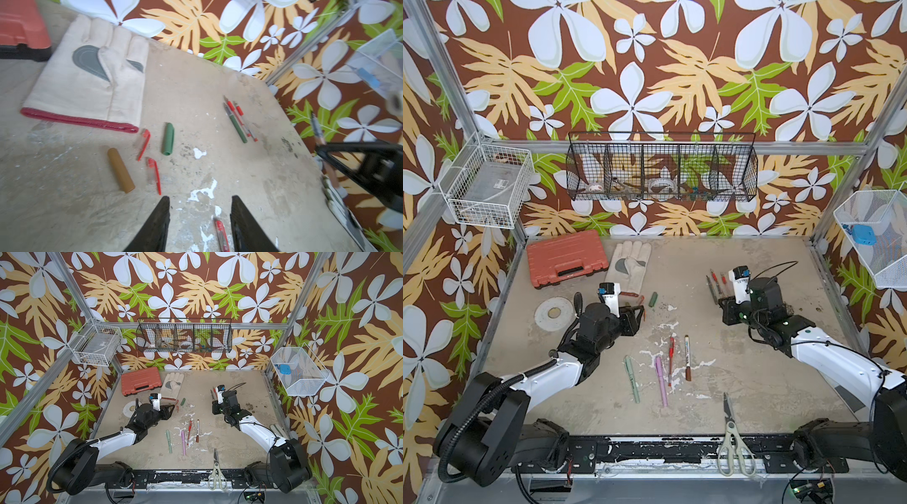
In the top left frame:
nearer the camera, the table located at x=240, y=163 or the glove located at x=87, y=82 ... glove
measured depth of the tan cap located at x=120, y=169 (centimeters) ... 18.2
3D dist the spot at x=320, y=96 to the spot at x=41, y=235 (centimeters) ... 85.6
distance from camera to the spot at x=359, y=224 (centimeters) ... 51.1
